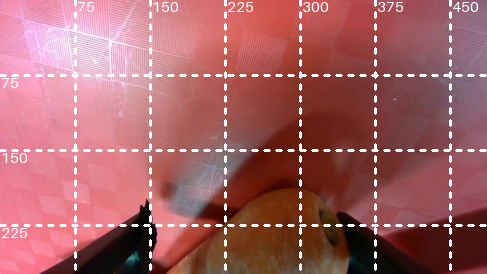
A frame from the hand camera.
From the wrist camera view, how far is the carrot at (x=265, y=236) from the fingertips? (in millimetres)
23mm
